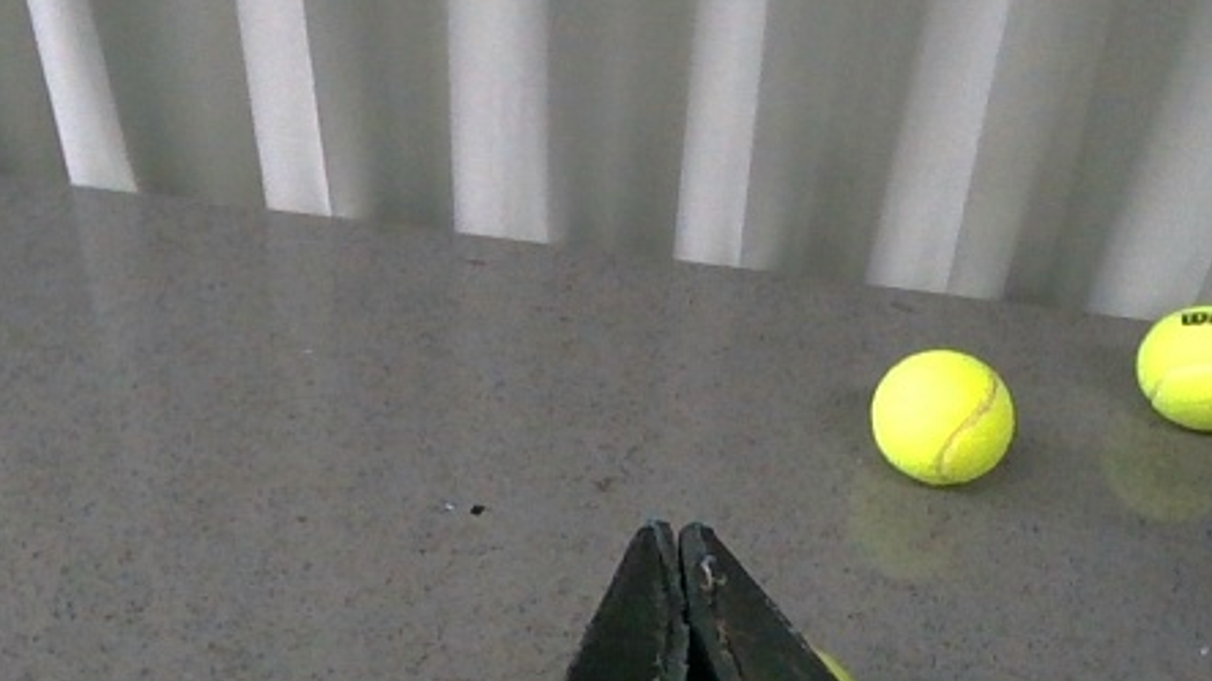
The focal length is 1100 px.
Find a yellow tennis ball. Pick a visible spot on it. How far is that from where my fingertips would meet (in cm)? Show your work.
Where the fingertips would meet: pixel (652, 568), depth ≈ 10.2 cm
Yellow tennis ball: pixel (945, 406), depth ≈ 52.0 cm
Forward = object depth - fingertip depth = 52.0 - 10.2 = 41.8 cm
Right of the fingertips ≈ 17.6 cm
Down from the fingertips ≈ 1.1 cm
Total distance = √(forward² + right² + down²) = √(41.8² + 17.6² + 1.1²) = 45.4 cm
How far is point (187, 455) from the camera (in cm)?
54.6
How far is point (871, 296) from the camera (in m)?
0.71
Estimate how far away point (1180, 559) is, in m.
0.50
